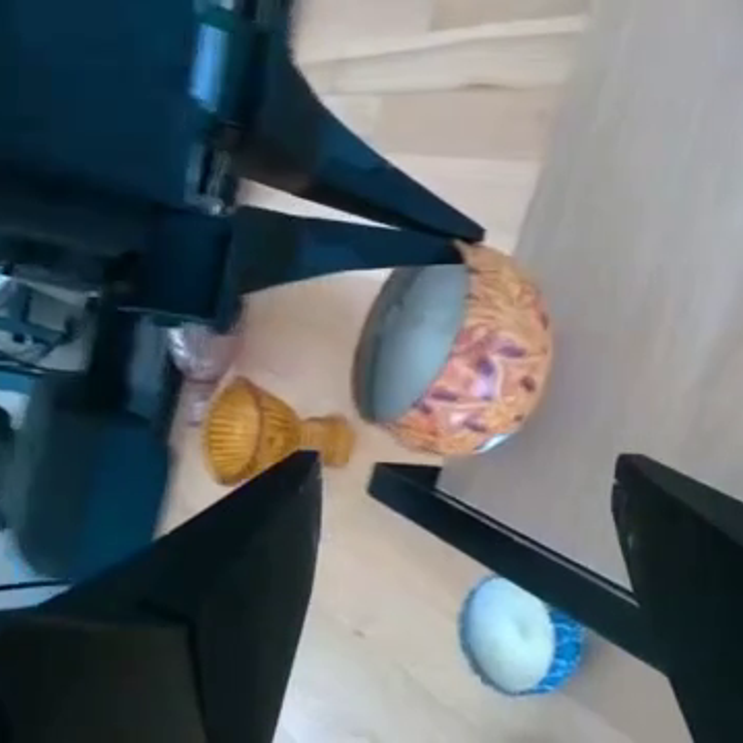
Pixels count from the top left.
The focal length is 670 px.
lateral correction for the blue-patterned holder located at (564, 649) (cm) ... right by 6.4
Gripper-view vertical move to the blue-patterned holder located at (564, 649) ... down
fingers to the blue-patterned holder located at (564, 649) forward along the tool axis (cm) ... 16.2
